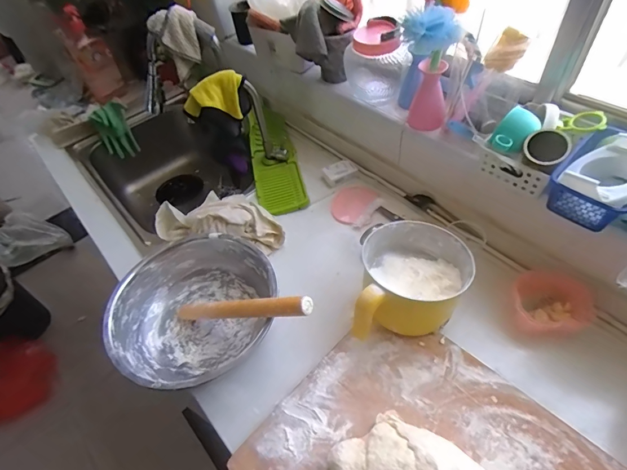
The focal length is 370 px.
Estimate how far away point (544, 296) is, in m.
0.598
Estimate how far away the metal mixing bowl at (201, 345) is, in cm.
65.1
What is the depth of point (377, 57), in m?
0.733
